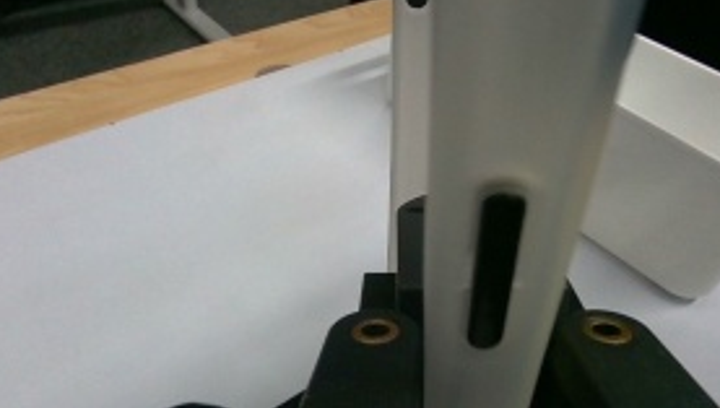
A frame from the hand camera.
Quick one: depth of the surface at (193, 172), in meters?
0.363 meters

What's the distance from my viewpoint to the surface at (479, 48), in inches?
1.9 inches

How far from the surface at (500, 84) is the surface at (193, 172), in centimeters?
33.4 centimeters

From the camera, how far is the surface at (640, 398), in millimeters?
59 millimeters

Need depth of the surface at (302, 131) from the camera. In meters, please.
0.406 meters

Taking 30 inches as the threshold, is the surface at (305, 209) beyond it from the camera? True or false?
false

